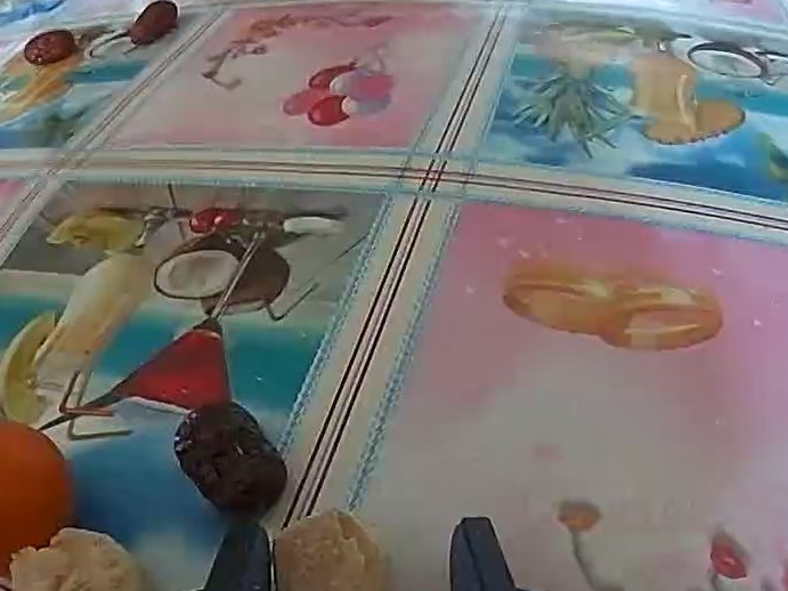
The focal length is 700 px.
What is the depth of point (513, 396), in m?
0.148
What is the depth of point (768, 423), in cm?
13.2
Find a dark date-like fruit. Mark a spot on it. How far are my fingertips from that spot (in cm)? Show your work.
Where the fingertips would meet: pixel (365, 550), depth ≈ 12.9 cm
Dark date-like fruit: pixel (230, 462), depth ≈ 13.1 cm
Forward = object depth − fingertip depth = 13.1 − 12.9 = 0.2 cm
Right of the fingertips ≈ -2.6 cm
Down from the fingertips ≈ -1.6 cm
Total distance = √(forward² + right² + down²) = √(0.2² + (-2.6)² + (-1.6)²) = 3.1 cm
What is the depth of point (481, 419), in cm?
14.5
